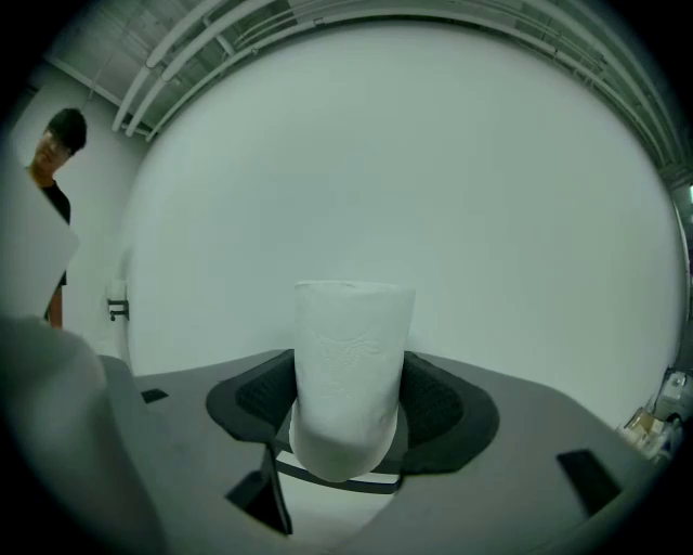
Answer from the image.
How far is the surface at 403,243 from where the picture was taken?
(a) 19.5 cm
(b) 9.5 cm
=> a
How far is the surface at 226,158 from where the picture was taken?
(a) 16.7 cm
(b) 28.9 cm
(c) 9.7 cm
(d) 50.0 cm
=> b
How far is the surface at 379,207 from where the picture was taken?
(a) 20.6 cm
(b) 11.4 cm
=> a
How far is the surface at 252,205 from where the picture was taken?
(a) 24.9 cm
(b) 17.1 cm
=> a
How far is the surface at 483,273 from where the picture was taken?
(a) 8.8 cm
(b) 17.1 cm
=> b
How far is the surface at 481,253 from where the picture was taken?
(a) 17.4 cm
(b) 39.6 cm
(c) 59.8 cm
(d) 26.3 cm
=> a
